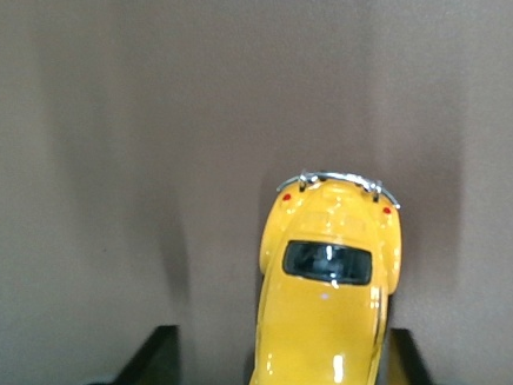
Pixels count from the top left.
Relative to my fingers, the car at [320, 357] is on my right.
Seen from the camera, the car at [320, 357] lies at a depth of thirteen centimetres.
